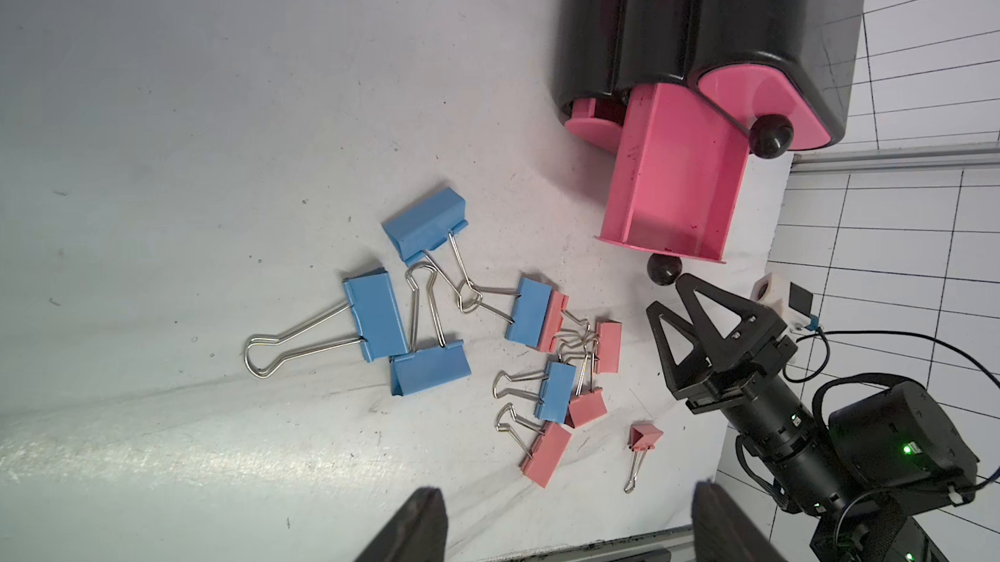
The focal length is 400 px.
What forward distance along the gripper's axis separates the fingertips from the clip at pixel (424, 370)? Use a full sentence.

The axial distance from the jaws to the clip at pixel (424, 370) is 15.3 cm.

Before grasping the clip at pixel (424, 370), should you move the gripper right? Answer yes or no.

No.

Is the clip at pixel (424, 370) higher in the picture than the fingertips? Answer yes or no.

Yes.

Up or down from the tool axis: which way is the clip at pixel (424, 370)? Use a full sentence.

For pointing at the clip at pixel (424, 370), the required vertical shift in the tool frame is down.

